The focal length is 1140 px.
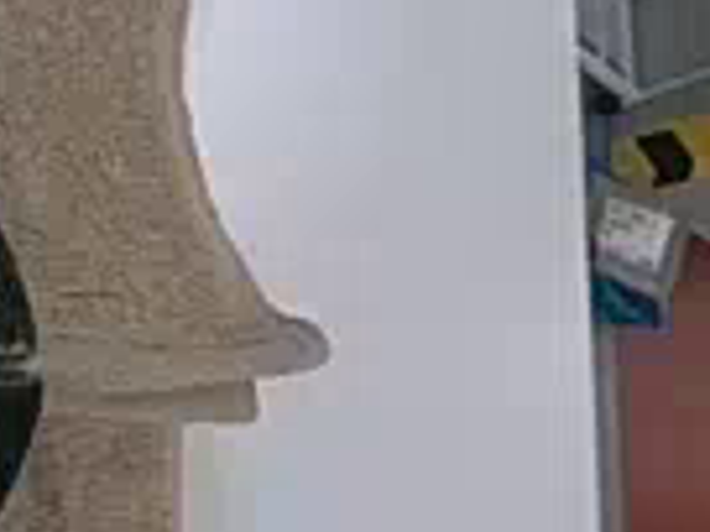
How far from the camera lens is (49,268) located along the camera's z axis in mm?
253

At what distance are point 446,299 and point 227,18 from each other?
123 millimetres

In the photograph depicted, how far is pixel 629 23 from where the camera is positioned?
234.3cm

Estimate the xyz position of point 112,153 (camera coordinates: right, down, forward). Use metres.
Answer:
(-0.056, -0.025, 0.270)

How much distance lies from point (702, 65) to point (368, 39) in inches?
77.24

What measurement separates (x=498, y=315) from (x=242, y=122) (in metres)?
0.14

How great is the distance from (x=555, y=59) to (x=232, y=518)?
0.897ft

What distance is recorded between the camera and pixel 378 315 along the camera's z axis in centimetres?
36.7

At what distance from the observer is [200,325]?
0.908 ft

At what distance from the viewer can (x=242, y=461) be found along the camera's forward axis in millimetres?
310

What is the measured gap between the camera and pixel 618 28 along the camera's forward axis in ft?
7.55

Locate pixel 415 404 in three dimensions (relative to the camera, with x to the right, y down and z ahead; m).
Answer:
(0.020, 0.046, 0.373)

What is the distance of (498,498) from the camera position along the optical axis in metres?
0.40

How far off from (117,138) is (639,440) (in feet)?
7.00

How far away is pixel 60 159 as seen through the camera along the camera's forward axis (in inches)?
10.30

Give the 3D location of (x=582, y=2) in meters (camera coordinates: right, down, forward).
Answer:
(0.440, -0.505, 2.212)

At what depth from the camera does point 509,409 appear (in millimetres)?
416

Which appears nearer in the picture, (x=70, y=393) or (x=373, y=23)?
(x=70, y=393)

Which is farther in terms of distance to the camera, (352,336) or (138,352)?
(352,336)

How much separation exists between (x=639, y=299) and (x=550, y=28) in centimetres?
169.5
